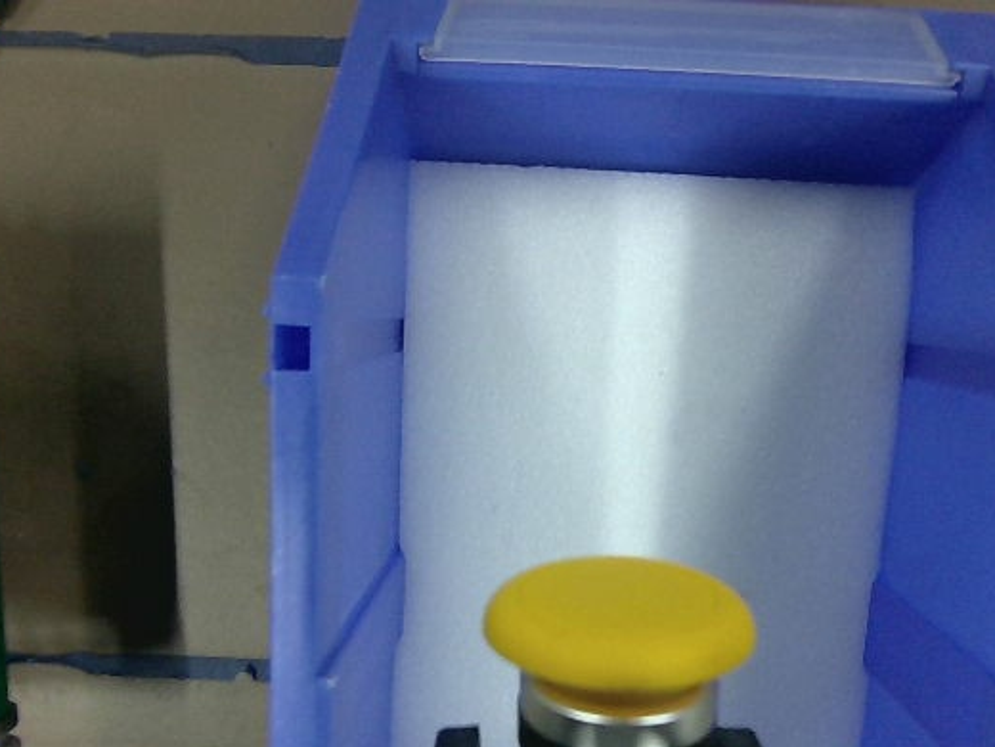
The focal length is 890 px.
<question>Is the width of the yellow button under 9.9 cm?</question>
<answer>Yep</answer>
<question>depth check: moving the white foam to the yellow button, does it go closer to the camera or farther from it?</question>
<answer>Closer</answer>
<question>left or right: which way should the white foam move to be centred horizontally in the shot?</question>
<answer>Left</answer>
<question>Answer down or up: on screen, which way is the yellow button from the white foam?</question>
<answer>Down</answer>
